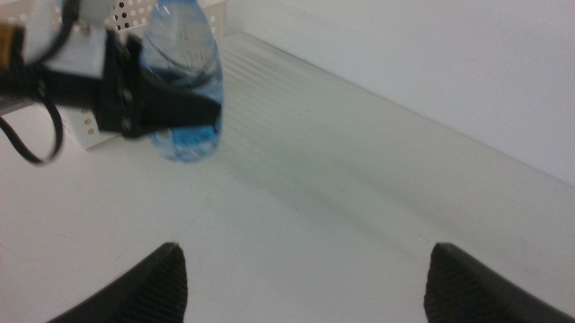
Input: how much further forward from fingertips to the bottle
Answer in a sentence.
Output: The along-axis distance from the fingertips to the bottle works out to 21.2 centimeters.
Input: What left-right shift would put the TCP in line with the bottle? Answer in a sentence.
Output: Relative to the jaws, the side-to-side position of the bottle is 8.6 centimeters to the left.
